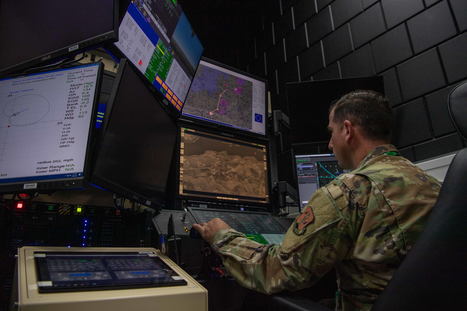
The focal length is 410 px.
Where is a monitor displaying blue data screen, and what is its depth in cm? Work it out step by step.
Pixel: (101, 270)
Edges: (37, 270), (182, 277)
Size in pixels = sqrt((182 - 37)**2 + (277 - 270)**2) = 145 px
Physical size ~ 31.8 cm
Depth = focal length * physical size / size in pixels = 410 * 31.8 / 145 = 89.9 cm
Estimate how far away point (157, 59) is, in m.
1.42
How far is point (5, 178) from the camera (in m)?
1.09
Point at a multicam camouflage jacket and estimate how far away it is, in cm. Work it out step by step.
Pixel: (341, 232)
Edges: (239, 281), (439, 186)
Size in pixels = sqrt((439 - 239)**2 + (281 - 186)**2) = 221 px
Physical size ~ 54.1 cm
Depth = focal length * physical size / size in pixels = 410 * 54.1 / 221 = 100.4 cm
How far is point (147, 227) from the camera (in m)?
1.24
